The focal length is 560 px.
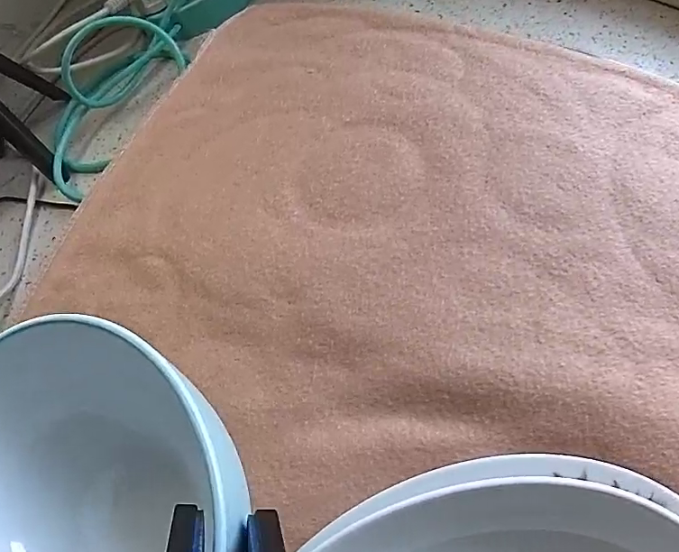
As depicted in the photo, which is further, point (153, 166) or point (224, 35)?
point (224, 35)

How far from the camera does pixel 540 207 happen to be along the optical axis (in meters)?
0.235

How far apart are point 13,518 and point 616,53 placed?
40.7 cm

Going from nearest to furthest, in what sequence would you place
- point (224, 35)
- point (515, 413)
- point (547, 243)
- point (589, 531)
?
1. point (589, 531)
2. point (515, 413)
3. point (547, 243)
4. point (224, 35)

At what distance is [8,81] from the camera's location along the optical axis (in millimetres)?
404

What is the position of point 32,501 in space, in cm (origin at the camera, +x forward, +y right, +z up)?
(14.5, -9.6, -6.9)

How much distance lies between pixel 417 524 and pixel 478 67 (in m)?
0.240

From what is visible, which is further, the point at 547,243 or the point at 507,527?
the point at 547,243

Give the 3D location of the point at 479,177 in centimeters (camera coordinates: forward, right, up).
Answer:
(25.1, 6.6, 4.7)

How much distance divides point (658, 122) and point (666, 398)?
144 mm

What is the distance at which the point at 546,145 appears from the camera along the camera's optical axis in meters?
0.250

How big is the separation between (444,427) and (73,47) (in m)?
0.352

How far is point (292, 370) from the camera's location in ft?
0.755

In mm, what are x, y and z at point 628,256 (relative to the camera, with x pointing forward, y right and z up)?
(215, 124, 13)

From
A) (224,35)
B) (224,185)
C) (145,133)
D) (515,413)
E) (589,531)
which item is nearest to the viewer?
(589,531)

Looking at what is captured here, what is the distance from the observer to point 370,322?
229mm

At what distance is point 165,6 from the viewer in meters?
0.421

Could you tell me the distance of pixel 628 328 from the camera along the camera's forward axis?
0.657 feet

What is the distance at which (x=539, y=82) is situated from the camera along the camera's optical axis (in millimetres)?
272

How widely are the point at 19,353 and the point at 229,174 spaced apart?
0.569 feet

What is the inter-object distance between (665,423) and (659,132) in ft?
0.479

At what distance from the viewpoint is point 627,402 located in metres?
0.184

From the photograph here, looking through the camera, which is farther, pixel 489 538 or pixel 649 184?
pixel 649 184
